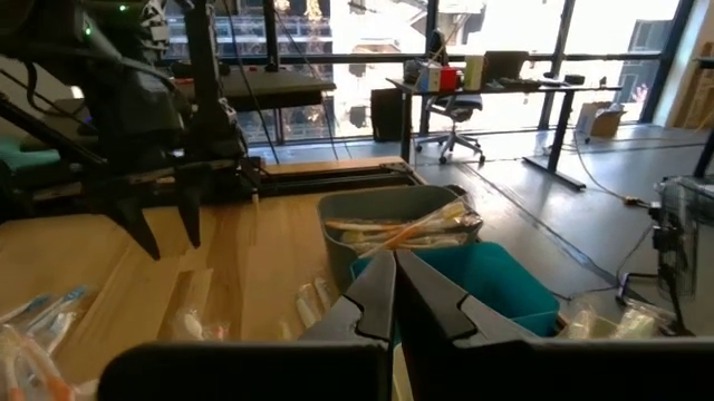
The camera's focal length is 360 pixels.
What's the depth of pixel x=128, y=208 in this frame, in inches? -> 12.3 in
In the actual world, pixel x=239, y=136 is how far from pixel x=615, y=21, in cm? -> 471.7 cm
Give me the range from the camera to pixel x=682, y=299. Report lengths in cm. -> 142.3 cm
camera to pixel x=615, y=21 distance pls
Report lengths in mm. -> 3866 mm
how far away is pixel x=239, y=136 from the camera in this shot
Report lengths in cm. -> 65.2 cm
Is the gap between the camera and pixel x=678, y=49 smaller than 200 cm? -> no
